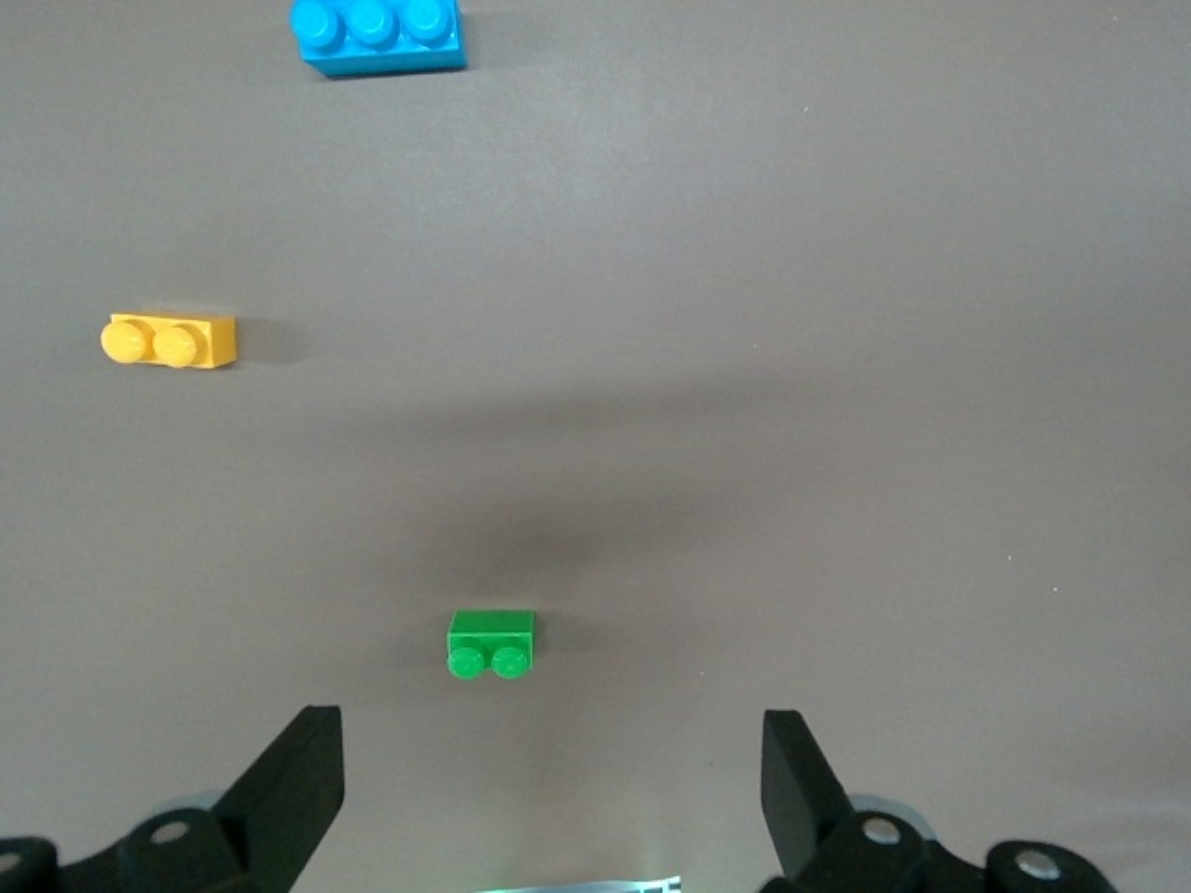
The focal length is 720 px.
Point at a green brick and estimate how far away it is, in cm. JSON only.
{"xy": [494, 644], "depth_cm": 54.6}
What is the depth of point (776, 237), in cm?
50.7
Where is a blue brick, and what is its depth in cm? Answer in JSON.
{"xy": [376, 30], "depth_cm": 41.2}
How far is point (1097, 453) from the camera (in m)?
0.563
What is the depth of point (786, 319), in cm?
52.3
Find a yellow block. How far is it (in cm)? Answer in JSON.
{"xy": [170, 339], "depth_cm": 45.1}
